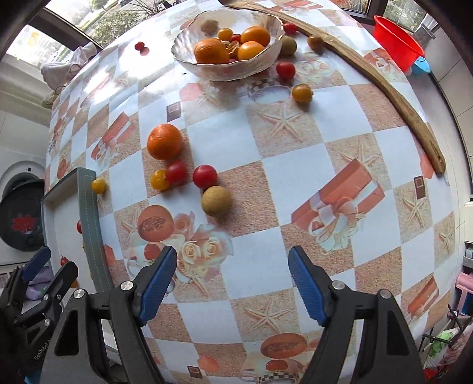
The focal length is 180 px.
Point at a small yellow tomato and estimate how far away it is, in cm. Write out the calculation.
Pixel: (158, 179)
Edge pixels: (156, 170), (162, 191)
Apparent size = √((162 − 156)² + (191 − 170)²) = 22 px
Real size ≈ 2.2 cm
Distance from the camera = focal length × real size / apparent size = 180 × 2.2 / 22 = 18.0 cm
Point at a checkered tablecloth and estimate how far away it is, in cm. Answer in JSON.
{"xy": [295, 165], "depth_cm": 15.9}
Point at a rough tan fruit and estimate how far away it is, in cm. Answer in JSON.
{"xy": [215, 200], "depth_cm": 15.1}
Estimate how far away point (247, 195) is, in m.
0.17
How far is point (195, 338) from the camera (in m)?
0.17
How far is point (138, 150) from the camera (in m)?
0.20
